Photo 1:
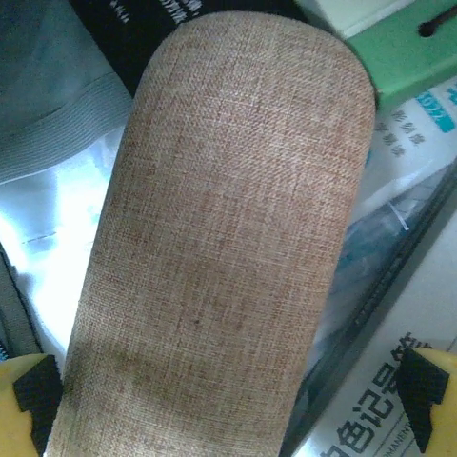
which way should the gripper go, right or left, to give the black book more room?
right

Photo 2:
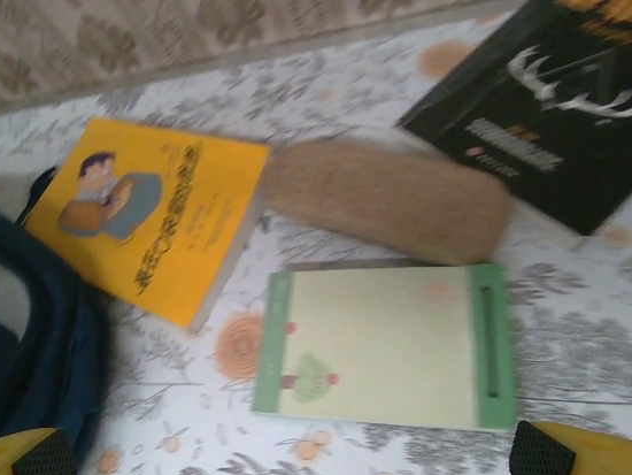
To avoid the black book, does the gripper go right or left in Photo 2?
left

